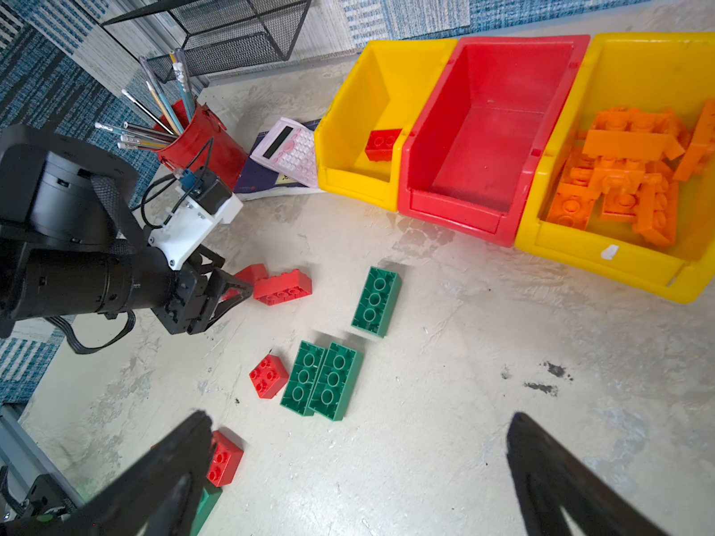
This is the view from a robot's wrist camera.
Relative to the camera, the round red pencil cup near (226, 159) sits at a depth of 47 cm.
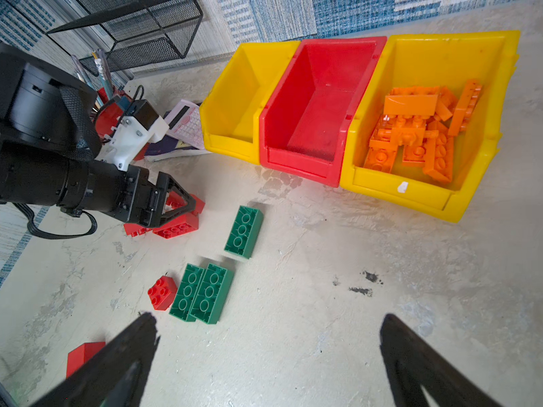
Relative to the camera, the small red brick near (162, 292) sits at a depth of 32 cm.
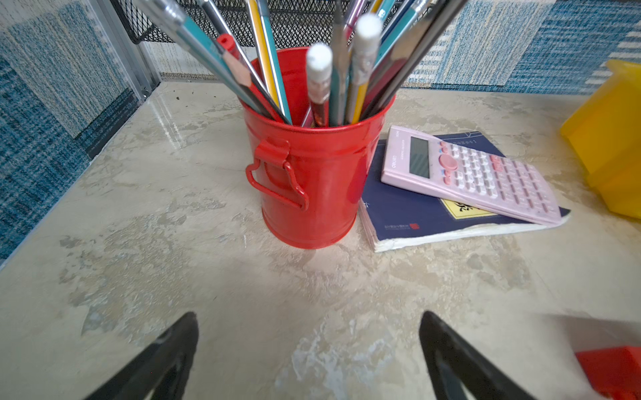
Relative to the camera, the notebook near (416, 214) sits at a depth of 20 cm.
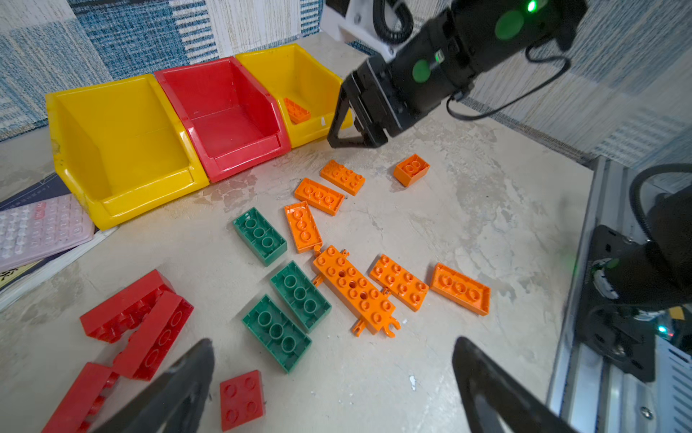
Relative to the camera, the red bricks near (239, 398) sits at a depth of 20 cm.
